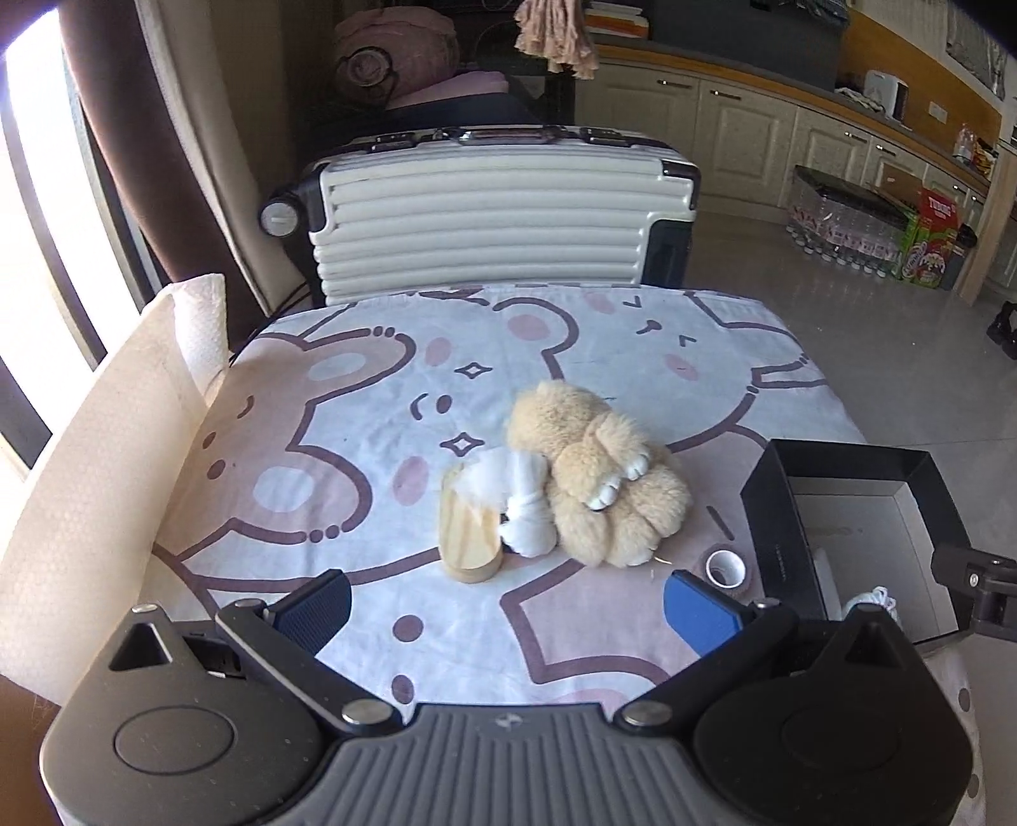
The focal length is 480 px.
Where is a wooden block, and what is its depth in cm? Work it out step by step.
Pixel: (468, 532)
Opposite edges: (439, 526), (499, 521)
Apparent size = √((499 − 439)² + (526 − 521)²) = 60 px
Actual size ≈ 4.2 cm
Distance from the camera = focal length × actual size ÷ apparent size = 480 × 4.2 ÷ 60 = 33.6 cm
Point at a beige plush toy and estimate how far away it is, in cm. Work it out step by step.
Pixel: (616, 497)
Opposite edges: (554, 381), (646, 561)
Apparent size = √((646 − 554)² + (561 − 381)²) = 202 px
Actual size ≈ 14.5 cm
Distance from the camera = focal length × actual size ÷ apparent size = 480 × 14.5 ÷ 202 = 34.5 cm
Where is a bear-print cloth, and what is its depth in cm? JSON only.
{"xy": [326, 443], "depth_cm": 41.8}
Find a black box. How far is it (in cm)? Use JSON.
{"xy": [870, 509], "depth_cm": 35.5}
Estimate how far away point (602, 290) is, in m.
0.557
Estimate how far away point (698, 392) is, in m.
0.455
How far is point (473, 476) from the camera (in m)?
0.329
